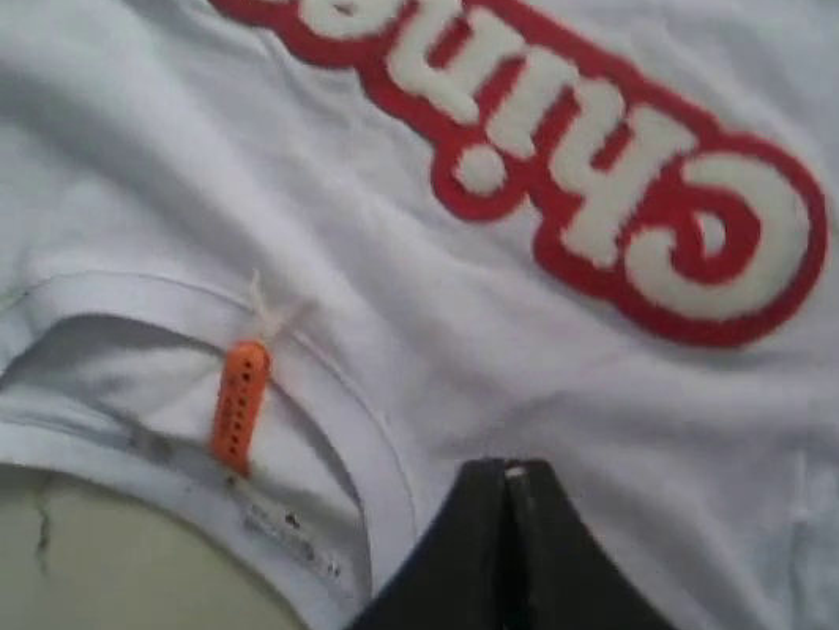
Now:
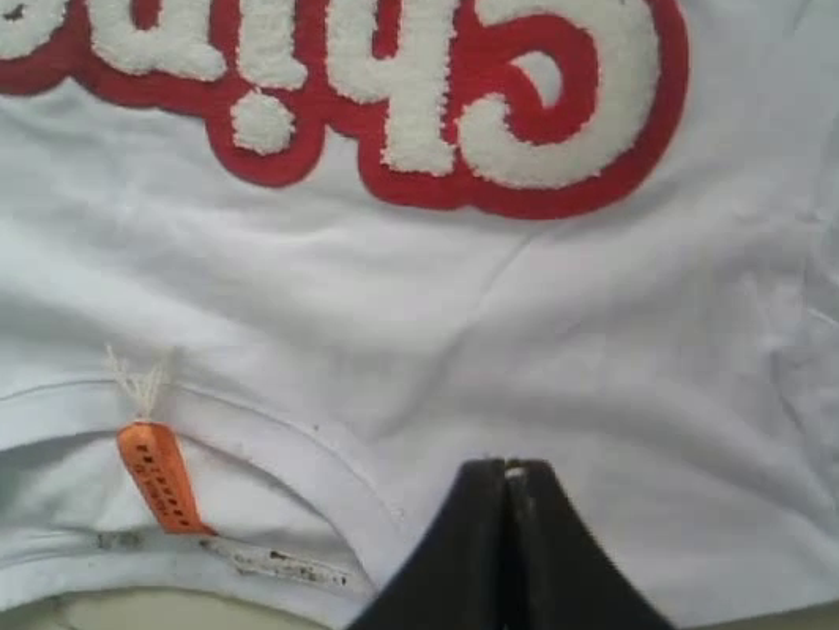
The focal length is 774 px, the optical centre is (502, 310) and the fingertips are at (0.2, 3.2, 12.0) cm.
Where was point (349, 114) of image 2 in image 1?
[550, 194]
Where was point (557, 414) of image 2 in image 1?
[604, 498]
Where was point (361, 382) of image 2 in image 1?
[448, 399]
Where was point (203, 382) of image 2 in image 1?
[315, 339]
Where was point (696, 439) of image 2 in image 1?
[709, 571]
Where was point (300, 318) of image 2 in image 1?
[426, 323]
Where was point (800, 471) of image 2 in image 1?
out of view
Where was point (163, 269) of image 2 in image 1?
[335, 235]
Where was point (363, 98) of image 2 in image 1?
[568, 189]
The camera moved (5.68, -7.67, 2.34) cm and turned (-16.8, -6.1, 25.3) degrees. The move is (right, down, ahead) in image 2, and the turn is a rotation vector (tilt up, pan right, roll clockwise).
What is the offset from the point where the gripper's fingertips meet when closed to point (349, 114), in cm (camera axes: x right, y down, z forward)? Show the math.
Match in image 1: (550, 194)
Lens distortion: small
Corrected for the turn = (550, 194) rotated by (16.8, 6.1, -25.3) degrees = (527, -81)
Disparity in y = -81 - 114 = -195 px
Pixels from centre = -81 - 310 = -391 px
Depth = (focal length * move down - pixels from centre * move ahead) / disparity = (774 * (-7.67) - (-391) * 2.34) / (-195) = (-5936.58 - (-914.94)) / (-195) = -5021.64 / (-195) = 25.8 cm
Right of the camera = (x - centre x) * depth / focal length = (349 - 502) * 25.8 / 774 = -5.1 cm
Down from the camera = (y - centre y) * depth / focal length = (114 - 310) * 25.8 / 774 = -6.5 cm
From the fingertips = (right, down, depth) - fingertips = (-5.1, -6.5, 25.8) - (0.2, 3.2, 12.0) = (-5.3, -9.7, 13.8) cm
Between the fingers? no
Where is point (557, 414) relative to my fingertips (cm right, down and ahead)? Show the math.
Match in image 1: (604, 498)
Lens distortion: small
Corrected for the turn = (604, 498) rotated by (16.8, 6.1, -25.3) degrees = (707, 196)
Disparity in y = 196 - 414 = -218 px
Pixels from centre = 196 - 310 = -114 px
Depth = (focal length * move down - pixels from centre * move ahead) / disparity = (774 * (-7.67) - (-114) * 2.34) / (-218) = (-5936.58 - (-266.76)) / (-218) = -5669.82 / (-218) = 26.0 cm
Right of the camera = (x - centre x) * depth / focal length = (557 - 502) * 26.0 / 774 = 1.8 cm
Down from the camera = (y - centre y) * depth / focal length = (414 - 310) * 26.0 / 774 = 3.5 cm
From the fingertips = (right, down, depth) - fingertips = (1.8, 3.5, 26.0) - (0.2, 3.2, 12.0) = (1.6, 0.3, 14.0) cm
Between the fingers? no
